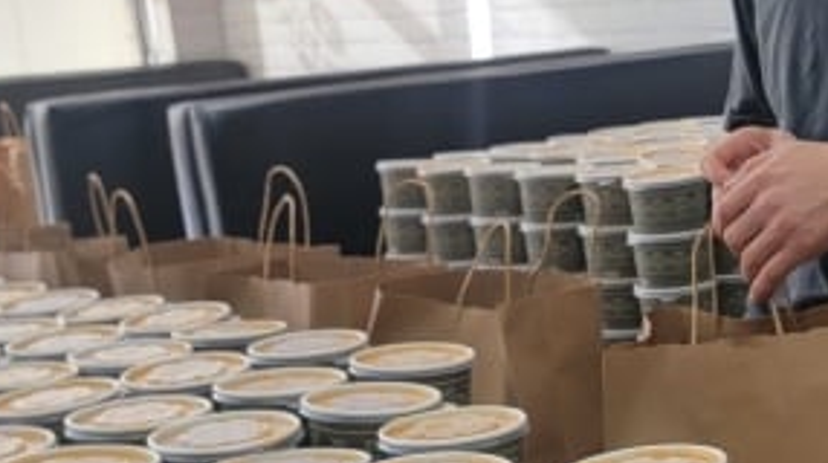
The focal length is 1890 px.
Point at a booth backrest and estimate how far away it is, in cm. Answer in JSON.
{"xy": [149, 140], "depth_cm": 307.3}
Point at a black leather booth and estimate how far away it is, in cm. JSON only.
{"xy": [421, 125], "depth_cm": 279.5}
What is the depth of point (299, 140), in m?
2.676
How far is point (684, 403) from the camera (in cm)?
122.3
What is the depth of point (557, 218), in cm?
190.5
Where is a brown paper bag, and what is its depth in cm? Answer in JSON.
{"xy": [777, 415], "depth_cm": 121.4}
